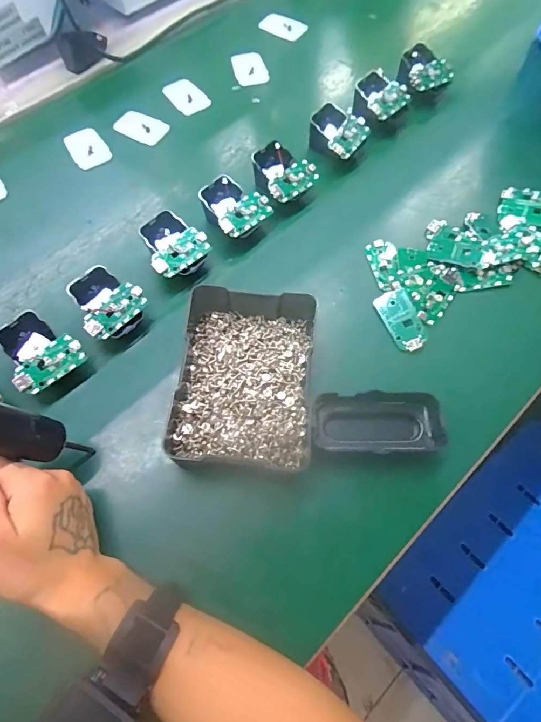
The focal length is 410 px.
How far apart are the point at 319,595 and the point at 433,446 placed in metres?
0.154

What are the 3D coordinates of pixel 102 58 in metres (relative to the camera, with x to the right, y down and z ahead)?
(-0.245, -0.438, 0.611)

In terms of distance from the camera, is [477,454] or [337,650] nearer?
[477,454]

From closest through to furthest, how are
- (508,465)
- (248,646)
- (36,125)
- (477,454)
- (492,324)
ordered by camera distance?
(248,646), (477,454), (492,324), (36,125), (508,465)

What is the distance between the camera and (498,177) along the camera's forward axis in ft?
1.796

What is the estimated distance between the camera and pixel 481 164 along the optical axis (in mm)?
558

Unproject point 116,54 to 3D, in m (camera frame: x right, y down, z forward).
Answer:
(-0.227, -0.448, 0.619)

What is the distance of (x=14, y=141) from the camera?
53.2cm

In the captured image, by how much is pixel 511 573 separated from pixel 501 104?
26.58 inches

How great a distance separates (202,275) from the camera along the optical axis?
0.451 metres

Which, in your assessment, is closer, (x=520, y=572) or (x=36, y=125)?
(x=36, y=125)

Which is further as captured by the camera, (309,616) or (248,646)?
(309,616)

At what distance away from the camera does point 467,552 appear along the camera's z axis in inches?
26.07

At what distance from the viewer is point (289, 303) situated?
1.255 ft

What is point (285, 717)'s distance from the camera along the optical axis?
0.779 feet

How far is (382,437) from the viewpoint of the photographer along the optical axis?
1.196 feet

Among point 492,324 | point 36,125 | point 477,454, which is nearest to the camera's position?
point 477,454

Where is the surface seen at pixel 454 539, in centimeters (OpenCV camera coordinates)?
(29.3, 28.6, 66.7)

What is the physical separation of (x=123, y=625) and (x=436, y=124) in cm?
66.0

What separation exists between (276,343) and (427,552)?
1.590ft

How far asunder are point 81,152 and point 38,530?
1.546 ft

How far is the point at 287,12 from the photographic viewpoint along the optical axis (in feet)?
2.462

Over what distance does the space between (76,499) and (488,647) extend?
0.644 meters
